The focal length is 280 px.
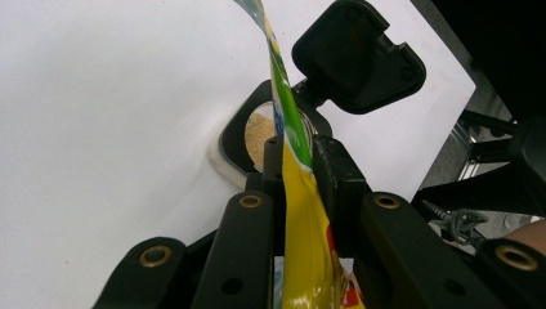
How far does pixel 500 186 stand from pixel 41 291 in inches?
21.82

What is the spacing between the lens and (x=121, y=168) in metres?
0.24

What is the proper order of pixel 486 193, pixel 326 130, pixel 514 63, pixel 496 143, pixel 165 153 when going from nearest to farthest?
pixel 326 130, pixel 165 153, pixel 486 193, pixel 514 63, pixel 496 143

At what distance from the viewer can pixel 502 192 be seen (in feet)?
1.35

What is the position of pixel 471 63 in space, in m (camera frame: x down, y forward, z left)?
(-0.437, 1.331, -0.955)

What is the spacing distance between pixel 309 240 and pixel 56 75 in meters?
0.26

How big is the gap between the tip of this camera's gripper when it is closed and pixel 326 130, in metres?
0.12

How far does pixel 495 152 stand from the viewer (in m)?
1.30

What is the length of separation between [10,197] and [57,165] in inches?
1.46

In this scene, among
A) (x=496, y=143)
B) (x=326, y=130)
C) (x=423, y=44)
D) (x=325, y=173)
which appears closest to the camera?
(x=325, y=173)

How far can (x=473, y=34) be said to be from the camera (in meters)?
1.11

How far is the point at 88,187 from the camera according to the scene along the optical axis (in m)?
0.23

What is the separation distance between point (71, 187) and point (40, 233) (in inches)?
1.58

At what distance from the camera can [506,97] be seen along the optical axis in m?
1.24

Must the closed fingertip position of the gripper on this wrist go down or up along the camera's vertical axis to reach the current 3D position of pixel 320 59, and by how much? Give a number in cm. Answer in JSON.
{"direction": "up", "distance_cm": 6.7}

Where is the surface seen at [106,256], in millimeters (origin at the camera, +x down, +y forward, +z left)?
(85, 230, 139)

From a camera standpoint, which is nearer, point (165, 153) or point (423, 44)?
point (165, 153)

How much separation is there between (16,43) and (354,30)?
259mm

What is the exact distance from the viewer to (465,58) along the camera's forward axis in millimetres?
1302

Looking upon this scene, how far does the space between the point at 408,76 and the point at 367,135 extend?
0.18 metres

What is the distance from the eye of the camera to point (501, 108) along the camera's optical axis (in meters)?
1.38

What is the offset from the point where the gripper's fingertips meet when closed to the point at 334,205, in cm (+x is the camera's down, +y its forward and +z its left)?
(1.3, -3.1, -0.8)

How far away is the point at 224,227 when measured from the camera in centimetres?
6.5

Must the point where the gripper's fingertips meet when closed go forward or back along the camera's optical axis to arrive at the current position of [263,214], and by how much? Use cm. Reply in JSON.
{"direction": "back", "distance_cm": 4.1}

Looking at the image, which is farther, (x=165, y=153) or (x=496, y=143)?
(x=496, y=143)

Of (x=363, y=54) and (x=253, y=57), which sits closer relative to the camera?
(x=363, y=54)

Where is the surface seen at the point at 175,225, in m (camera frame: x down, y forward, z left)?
(0.065, 0.252, 0.088)
